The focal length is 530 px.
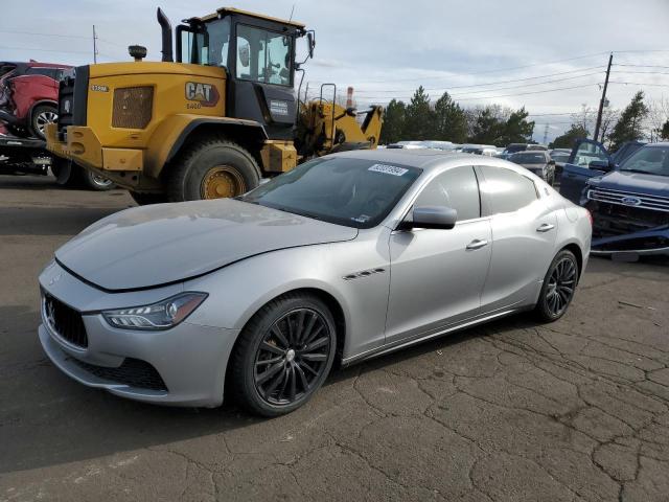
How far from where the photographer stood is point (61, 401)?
3.02m

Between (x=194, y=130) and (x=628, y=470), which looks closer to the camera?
(x=628, y=470)

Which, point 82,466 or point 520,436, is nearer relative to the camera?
point 82,466

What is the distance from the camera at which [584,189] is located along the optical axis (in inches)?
335

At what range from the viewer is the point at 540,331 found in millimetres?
4699

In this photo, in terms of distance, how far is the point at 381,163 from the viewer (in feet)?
13.4

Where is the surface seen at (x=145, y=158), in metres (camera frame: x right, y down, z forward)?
(-2.62, -1.29, 7.35)

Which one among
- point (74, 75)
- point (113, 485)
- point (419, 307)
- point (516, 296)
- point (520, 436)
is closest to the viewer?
point (113, 485)

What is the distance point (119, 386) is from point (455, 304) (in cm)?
230

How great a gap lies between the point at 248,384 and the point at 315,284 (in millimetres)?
641

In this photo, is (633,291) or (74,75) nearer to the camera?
(633,291)

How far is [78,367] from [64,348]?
129 millimetres

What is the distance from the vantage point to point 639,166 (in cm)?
868

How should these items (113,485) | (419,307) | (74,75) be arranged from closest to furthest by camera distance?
(113,485) < (419,307) < (74,75)

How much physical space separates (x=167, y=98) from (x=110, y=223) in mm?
4349

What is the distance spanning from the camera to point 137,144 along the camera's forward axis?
732cm

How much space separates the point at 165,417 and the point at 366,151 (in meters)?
2.66

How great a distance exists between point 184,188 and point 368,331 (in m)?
4.75

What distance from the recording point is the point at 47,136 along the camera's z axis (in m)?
8.29

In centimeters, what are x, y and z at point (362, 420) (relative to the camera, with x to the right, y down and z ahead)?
(16, 98, 305)

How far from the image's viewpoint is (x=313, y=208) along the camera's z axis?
3744mm

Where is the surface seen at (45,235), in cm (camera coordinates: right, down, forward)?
(-388, -20, 709)

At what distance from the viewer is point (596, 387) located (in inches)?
145
